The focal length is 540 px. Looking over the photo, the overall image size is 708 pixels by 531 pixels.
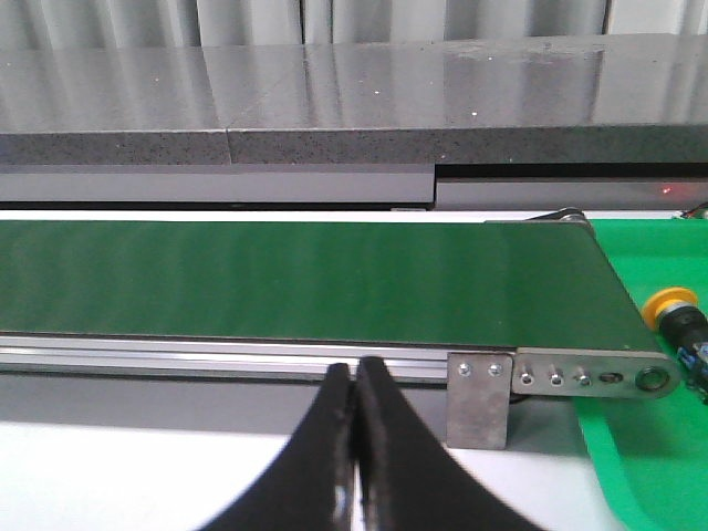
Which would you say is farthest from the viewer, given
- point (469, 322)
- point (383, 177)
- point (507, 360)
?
point (383, 177)

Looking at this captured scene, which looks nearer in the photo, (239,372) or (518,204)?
(239,372)

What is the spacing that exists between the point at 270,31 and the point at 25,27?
56.3 centimetres

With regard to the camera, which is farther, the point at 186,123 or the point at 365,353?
the point at 186,123

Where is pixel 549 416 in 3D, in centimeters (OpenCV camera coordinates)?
(12.2, 10.0, 33.7)

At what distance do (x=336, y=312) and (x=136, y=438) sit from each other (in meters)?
0.147

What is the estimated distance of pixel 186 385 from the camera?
0.377 m

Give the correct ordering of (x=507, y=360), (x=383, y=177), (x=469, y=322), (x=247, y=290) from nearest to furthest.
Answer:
(x=507, y=360), (x=469, y=322), (x=247, y=290), (x=383, y=177)

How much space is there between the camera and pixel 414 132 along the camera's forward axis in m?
0.552

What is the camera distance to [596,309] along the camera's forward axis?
1.022 ft

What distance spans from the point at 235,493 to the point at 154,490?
45mm

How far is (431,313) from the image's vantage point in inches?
12.39

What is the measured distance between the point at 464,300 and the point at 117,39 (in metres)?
1.156

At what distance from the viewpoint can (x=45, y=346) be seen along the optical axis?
1.041 ft

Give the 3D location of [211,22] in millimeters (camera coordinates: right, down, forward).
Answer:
(-288, -478, 1142)

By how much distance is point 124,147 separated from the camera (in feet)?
1.955

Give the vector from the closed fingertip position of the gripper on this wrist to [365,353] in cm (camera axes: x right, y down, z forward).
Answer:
(0.5, 2.3, 18.0)

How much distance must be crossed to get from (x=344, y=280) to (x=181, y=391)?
0.136m

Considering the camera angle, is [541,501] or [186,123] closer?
[541,501]

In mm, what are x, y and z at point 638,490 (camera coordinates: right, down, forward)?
(150, 123, 285)

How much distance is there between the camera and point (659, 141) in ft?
1.738

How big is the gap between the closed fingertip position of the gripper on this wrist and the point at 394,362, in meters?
0.184

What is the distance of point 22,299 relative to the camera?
0.347 metres

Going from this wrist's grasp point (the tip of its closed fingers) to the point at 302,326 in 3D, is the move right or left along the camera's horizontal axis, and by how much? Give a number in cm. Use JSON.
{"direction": "left", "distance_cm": 3.0}

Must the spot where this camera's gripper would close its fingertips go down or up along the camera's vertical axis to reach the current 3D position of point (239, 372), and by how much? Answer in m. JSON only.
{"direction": "down", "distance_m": 0.038}

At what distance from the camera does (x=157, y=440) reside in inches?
13.16

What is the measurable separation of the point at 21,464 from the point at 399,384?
9.08 inches
